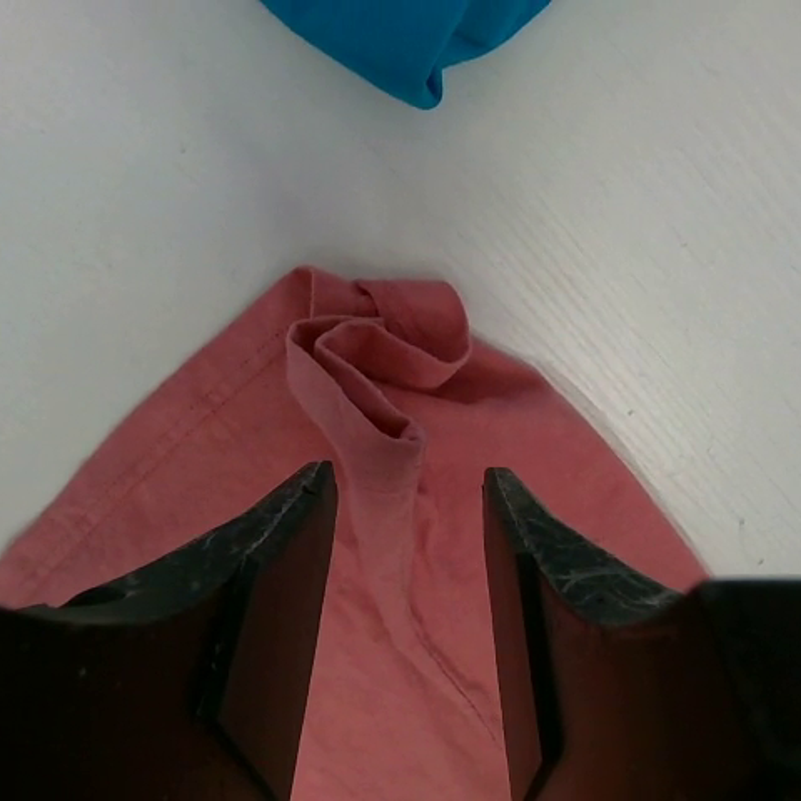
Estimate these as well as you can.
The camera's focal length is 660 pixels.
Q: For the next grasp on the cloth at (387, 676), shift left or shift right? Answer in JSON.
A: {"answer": "left"}
